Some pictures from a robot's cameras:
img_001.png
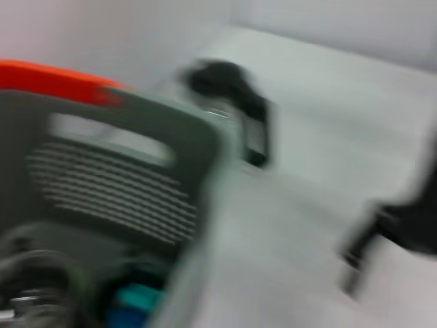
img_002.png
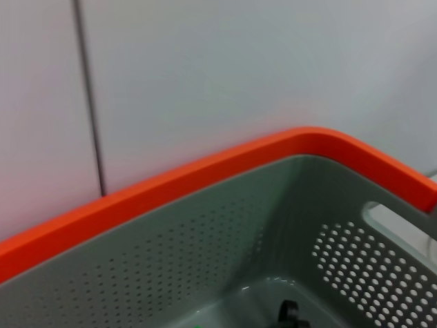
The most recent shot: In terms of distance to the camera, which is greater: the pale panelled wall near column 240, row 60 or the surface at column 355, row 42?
surface at column 355, row 42
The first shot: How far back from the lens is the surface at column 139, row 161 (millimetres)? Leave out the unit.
359
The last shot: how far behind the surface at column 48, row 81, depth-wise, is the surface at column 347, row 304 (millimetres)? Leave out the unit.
194
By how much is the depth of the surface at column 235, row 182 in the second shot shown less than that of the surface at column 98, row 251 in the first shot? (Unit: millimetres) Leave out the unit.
93
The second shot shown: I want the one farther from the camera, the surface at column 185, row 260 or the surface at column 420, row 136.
surface at column 420, row 136
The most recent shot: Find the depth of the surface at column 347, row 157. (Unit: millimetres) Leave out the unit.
354
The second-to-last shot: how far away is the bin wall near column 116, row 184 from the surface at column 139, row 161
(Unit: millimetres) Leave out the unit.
46
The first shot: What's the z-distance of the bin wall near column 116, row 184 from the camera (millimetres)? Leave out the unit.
389
